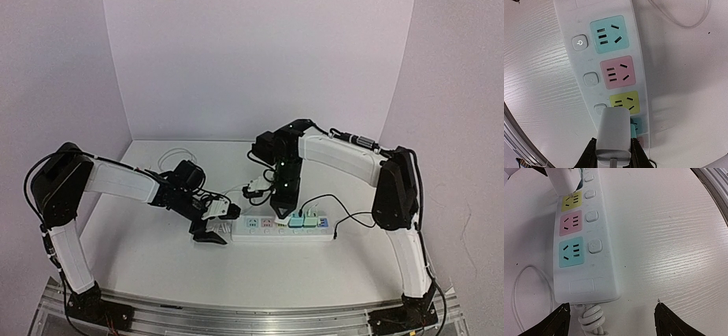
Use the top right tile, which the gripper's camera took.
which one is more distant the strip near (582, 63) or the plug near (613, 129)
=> the strip
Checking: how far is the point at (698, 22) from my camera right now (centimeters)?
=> about 12.7 cm
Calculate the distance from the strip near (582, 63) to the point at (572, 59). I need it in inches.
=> about 0.5 in
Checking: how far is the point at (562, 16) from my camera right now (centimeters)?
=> about 10.2 cm
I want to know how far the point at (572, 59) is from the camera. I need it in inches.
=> about 4.8 in
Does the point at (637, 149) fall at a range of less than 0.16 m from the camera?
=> yes
